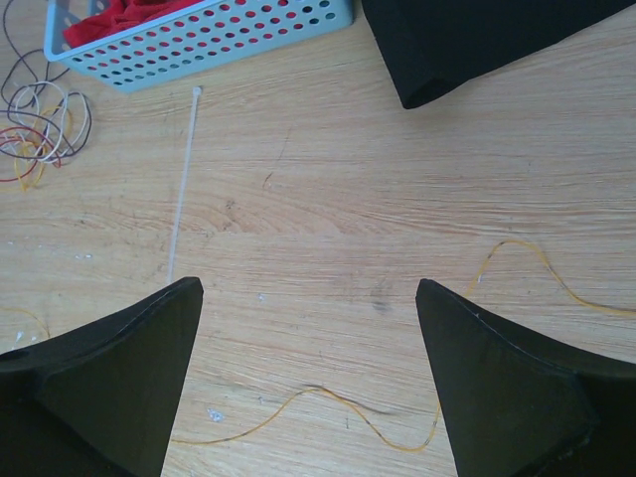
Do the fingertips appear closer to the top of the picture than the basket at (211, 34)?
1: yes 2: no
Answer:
2
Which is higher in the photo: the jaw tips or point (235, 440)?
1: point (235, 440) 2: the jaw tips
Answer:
2
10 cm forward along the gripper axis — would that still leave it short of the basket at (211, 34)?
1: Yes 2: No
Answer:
1
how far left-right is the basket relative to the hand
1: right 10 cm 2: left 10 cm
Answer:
2
